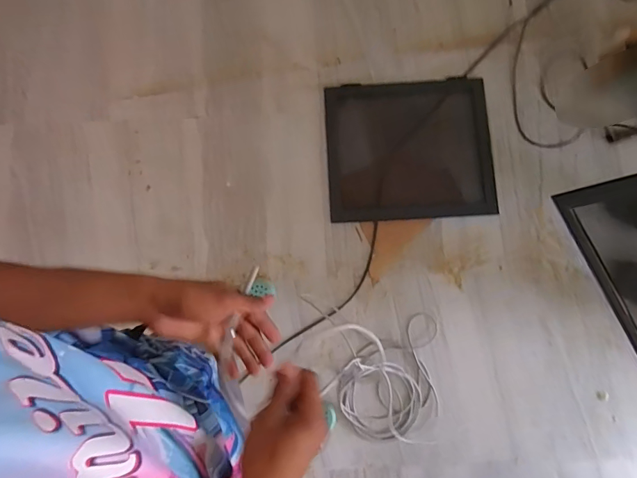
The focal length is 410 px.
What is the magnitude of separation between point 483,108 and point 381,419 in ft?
3.890

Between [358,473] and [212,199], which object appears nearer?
[358,473]

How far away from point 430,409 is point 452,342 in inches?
9.32

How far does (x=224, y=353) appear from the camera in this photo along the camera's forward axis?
459 millimetres

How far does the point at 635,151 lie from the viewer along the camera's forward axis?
1432 mm

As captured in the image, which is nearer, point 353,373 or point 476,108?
point 353,373

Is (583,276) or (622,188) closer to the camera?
(622,188)

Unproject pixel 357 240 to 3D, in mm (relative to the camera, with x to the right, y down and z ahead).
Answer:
(137, 4, 1444)

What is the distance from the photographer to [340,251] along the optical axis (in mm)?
1429

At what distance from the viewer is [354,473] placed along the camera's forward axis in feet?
4.326

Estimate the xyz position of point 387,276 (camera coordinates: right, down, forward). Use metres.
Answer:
(0.243, 0.131, 1.425)

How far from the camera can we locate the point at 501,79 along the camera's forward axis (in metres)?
1.568

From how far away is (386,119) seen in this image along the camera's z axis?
60.94 inches

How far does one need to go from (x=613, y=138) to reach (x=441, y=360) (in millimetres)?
1019

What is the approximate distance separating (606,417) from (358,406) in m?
0.797

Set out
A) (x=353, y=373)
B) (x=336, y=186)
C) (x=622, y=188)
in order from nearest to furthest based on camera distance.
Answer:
(x=622, y=188) → (x=353, y=373) → (x=336, y=186)

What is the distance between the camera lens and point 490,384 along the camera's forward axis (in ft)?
4.599

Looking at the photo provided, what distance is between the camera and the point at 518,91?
5.047 ft

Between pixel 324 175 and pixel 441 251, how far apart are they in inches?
19.47

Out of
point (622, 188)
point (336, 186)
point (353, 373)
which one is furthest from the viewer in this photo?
point (336, 186)

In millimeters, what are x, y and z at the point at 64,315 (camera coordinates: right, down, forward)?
(-231, 70, 369)

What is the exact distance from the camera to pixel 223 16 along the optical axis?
2.019m

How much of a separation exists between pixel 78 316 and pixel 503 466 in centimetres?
142.7
